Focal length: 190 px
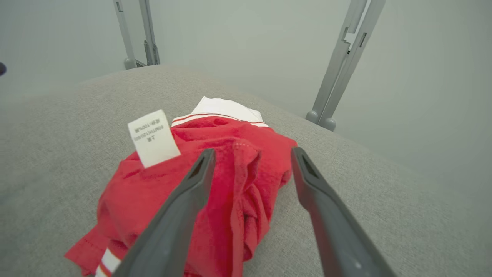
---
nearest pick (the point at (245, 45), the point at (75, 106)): The point at (75, 106)
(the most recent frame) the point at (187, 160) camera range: 0.13 metres
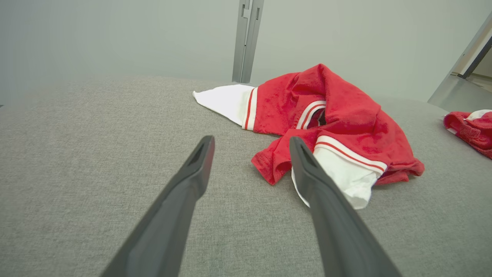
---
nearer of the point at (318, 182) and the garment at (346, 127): The point at (318, 182)
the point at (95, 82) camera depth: 0.34 metres
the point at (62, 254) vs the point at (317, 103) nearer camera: The point at (62, 254)
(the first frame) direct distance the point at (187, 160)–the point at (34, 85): 0.89 metres
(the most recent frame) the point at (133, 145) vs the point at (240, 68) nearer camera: The point at (133, 145)
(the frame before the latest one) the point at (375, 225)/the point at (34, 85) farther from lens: The point at (34, 85)
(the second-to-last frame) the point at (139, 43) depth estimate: 1.15 metres
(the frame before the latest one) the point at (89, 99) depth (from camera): 0.35 metres
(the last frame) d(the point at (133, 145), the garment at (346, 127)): 0.25 metres
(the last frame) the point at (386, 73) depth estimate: 0.80 metres
